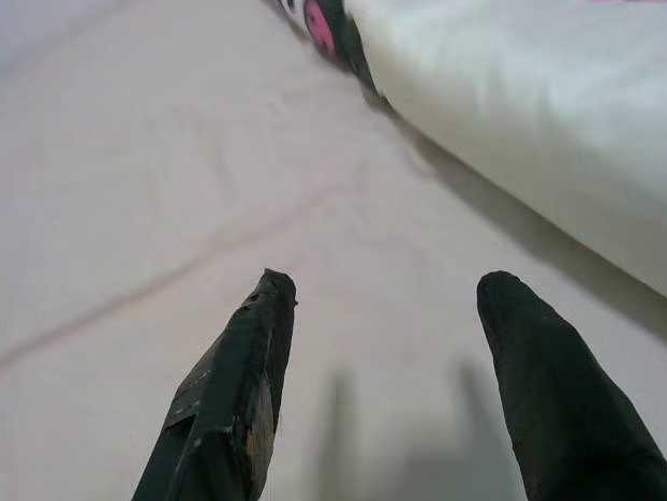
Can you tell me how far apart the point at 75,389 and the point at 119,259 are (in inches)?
3.66

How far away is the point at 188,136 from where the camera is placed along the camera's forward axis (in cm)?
37.2

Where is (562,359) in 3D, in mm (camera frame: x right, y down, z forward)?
(38, 18, 72)

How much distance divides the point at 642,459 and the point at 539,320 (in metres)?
0.03

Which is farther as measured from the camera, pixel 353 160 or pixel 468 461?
pixel 353 160

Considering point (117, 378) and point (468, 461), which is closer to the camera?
point (468, 461)

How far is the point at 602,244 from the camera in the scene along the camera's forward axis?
17.9cm

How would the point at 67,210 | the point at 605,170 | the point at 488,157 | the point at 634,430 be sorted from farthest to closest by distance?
the point at 67,210
the point at 488,157
the point at 605,170
the point at 634,430

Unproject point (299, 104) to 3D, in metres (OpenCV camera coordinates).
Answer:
(-0.026, -0.113, 0.337)

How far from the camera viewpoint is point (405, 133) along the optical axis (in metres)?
0.28

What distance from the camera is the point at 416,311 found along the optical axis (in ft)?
0.68

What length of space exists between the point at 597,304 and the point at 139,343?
0.24 m

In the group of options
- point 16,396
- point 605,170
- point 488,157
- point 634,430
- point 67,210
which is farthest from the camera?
point 67,210

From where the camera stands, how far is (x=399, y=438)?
17.8 centimetres

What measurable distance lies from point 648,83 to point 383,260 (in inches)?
5.26

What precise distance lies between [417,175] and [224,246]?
0.421ft

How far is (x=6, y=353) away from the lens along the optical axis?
0.958 ft

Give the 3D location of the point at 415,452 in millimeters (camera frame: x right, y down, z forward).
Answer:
(33, 80, 172)

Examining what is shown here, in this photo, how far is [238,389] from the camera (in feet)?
0.22

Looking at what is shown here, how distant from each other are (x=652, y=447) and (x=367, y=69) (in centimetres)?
28.9

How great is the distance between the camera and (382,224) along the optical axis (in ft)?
0.80

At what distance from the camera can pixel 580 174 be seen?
0.549 ft
